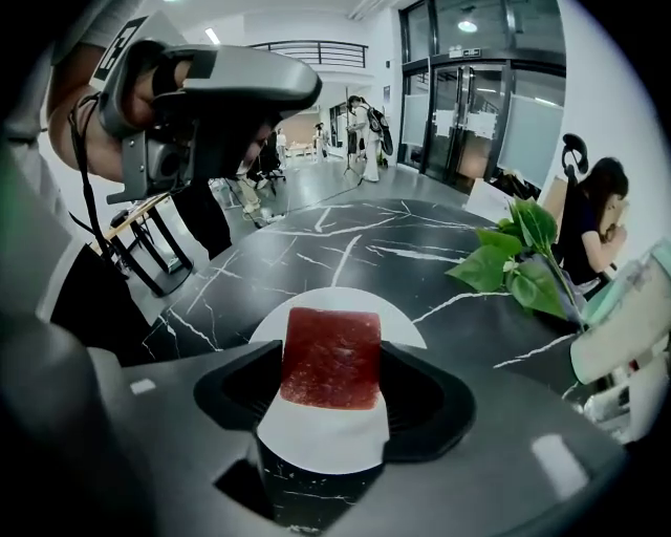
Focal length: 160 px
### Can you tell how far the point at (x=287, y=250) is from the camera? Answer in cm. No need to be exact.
24 cm

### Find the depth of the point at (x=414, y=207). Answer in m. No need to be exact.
0.33 m

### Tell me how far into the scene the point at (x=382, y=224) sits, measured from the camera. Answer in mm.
280 mm

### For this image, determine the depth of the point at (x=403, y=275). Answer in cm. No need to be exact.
19 cm

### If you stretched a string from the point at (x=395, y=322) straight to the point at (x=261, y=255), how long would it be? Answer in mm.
211 mm

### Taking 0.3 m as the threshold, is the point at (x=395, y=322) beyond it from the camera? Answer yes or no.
no

